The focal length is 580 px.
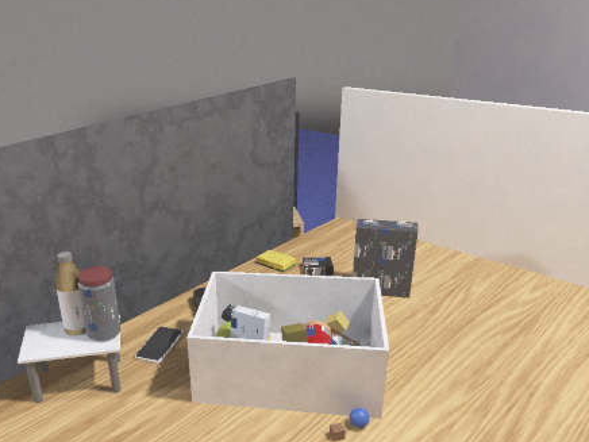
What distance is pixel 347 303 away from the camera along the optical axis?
1.452 m

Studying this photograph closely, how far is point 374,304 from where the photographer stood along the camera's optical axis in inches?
55.15

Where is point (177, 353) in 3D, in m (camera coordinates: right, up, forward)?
(-0.286, -0.329, 1.401)

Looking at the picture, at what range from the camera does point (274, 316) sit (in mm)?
1478

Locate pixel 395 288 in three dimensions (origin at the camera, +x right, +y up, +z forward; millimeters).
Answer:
(276, -193, 1683)

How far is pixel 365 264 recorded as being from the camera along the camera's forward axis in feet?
5.477

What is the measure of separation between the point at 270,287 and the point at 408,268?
1.376 feet

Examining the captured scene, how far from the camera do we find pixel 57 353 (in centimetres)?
118.1

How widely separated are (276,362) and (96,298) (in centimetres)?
40.0

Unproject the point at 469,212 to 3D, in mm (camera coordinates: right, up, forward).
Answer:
(529, 16, 1921)

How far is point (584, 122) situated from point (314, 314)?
0.851 metres

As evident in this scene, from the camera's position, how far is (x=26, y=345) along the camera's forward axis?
3.952 feet

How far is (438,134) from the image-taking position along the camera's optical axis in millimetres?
1912

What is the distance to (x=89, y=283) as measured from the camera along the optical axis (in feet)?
3.839

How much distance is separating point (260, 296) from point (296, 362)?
311mm

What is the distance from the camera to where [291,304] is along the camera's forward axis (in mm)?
1462
